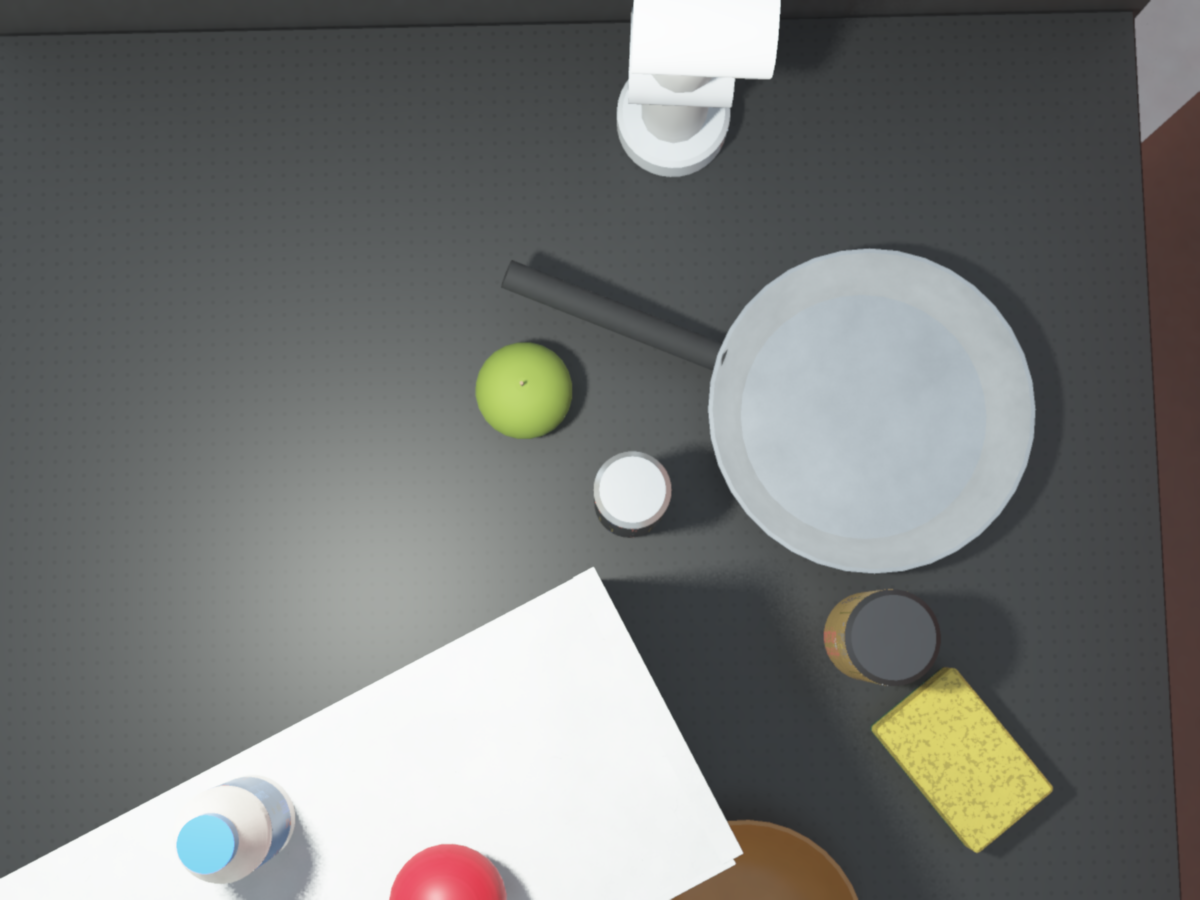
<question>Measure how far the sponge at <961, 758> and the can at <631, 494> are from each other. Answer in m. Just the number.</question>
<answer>0.32</answer>
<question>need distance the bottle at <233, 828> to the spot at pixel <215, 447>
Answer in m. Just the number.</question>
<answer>0.48</answer>
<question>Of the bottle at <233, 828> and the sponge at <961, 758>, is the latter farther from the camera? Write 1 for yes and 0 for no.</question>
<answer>1</answer>
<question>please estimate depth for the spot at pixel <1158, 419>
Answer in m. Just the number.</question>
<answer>1.78</answer>
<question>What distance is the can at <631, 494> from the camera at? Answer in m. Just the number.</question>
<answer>1.21</answer>
